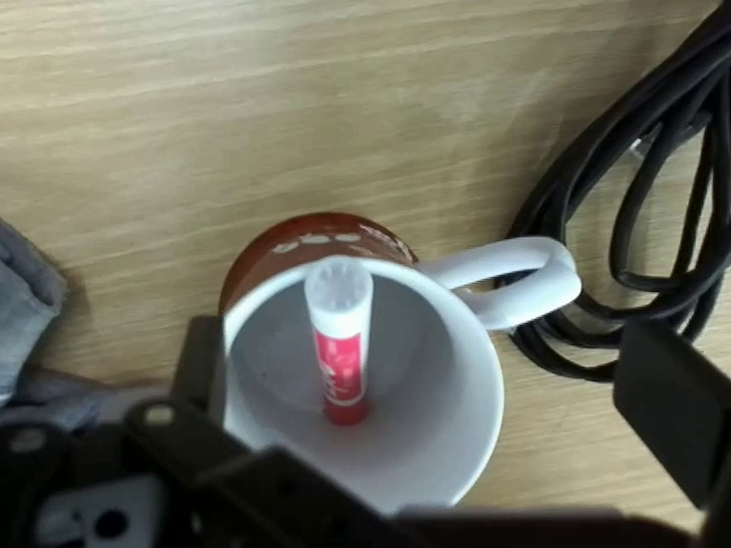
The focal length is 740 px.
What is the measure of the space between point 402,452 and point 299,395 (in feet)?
0.165

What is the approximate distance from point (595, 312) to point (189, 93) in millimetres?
176

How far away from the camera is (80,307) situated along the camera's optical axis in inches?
11.65

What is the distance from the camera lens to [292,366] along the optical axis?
295mm

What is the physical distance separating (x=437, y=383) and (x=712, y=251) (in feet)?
0.364

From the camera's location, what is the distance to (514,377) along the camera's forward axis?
12.84 inches

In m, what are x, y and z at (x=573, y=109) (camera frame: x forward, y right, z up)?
(0.304, 0.082, 0.066)

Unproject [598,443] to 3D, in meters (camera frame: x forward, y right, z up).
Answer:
(0.337, 0.101, -0.074)

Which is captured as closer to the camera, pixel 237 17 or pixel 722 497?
pixel 722 497

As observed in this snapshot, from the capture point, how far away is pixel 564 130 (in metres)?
0.306

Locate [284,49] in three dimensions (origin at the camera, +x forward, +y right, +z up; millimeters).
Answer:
(283, -32, 87)

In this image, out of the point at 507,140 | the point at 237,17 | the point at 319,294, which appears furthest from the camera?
the point at 507,140

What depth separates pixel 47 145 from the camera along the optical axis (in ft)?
0.913

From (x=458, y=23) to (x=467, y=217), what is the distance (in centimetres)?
7.6

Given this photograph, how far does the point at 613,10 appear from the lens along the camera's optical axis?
0.297 metres

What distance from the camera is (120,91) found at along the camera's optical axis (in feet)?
0.911

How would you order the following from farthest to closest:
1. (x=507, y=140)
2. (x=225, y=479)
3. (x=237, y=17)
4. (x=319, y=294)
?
(x=507, y=140)
(x=237, y=17)
(x=319, y=294)
(x=225, y=479)

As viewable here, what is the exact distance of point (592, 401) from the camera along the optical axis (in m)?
0.332

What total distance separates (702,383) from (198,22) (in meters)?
0.218

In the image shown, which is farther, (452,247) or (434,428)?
(452,247)

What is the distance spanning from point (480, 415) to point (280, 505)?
0.557ft

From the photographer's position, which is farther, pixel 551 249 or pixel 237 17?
pixel 237 17

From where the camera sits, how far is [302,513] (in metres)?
0.087
